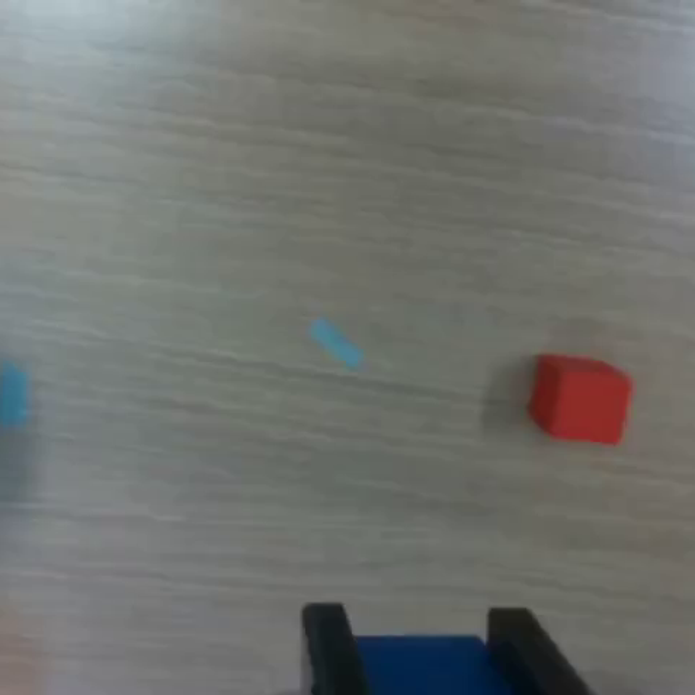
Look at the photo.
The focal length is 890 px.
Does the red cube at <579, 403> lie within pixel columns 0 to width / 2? no
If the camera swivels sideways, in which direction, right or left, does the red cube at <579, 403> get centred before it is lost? right
